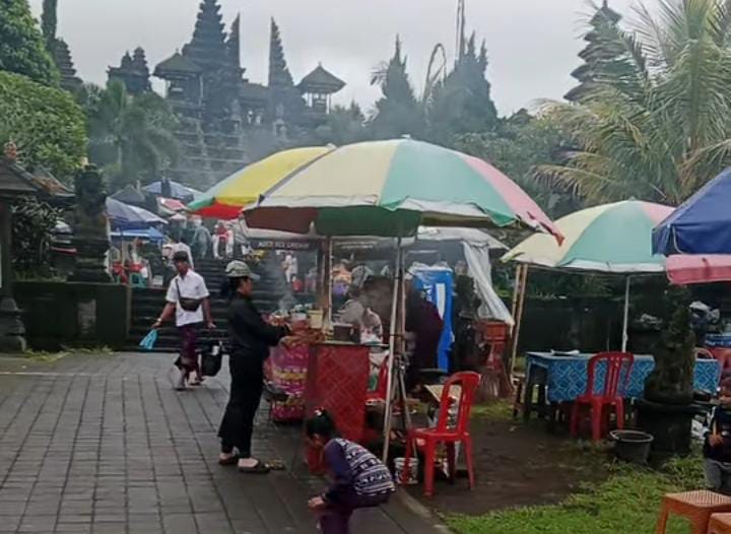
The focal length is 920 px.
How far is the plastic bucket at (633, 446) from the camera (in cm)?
782.8
